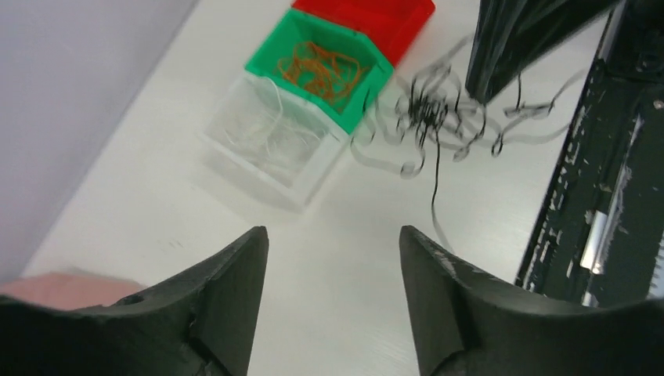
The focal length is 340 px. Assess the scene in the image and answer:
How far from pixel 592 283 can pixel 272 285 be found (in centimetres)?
38.7

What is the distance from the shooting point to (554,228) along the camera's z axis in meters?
0.40

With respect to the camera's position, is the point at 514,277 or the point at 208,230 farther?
the point at 208,230

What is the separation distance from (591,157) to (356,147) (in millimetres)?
300

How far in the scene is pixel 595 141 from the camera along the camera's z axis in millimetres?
421

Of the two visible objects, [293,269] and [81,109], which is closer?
[293,269]

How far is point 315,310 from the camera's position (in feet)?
1.44

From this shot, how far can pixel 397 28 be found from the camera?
0.54 metres

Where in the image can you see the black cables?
[439,110]

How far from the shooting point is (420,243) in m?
0.12

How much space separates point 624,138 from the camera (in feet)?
1.36

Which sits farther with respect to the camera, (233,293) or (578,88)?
(578,88)

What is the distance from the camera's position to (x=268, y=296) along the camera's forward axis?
18.09 inches

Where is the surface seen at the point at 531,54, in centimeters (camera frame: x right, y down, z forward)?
(10.0, -6.9, 17.2)

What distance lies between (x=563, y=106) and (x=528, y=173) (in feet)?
0.35

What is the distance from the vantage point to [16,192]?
0.54m

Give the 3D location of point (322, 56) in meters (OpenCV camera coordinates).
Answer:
(-0.023, -0.212, 0.536)

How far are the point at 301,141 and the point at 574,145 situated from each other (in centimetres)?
36.7
